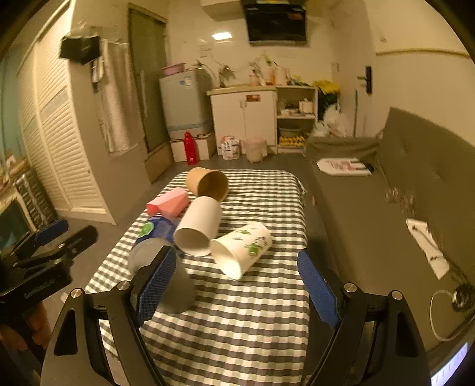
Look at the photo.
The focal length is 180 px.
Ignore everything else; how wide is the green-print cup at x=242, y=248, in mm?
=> 59 millimetres
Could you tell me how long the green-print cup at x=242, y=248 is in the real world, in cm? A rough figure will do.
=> 10 centimetres
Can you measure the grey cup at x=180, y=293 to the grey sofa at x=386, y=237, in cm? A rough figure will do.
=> 71 centimetres
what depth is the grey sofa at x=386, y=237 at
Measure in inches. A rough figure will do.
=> 20 inches
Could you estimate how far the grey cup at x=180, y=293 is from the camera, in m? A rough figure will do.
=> 0.21 metres
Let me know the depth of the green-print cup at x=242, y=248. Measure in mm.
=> 248 millimetres
